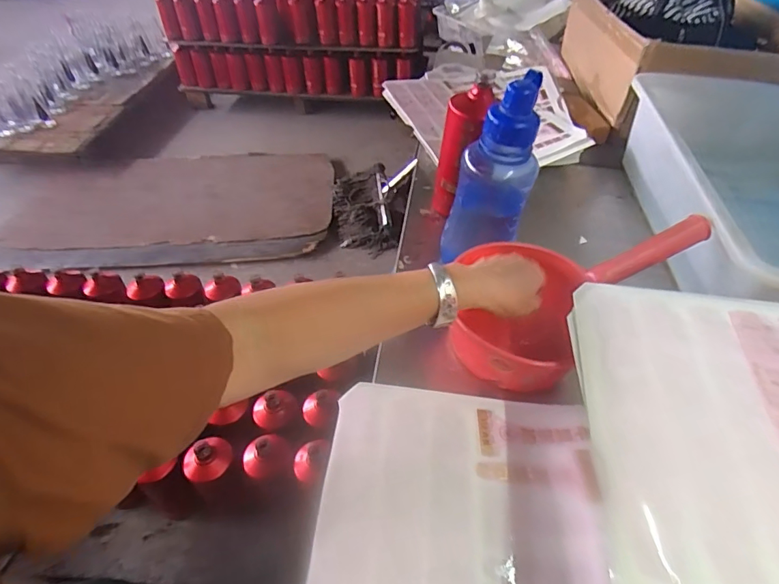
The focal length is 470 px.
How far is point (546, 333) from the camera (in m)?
0.49
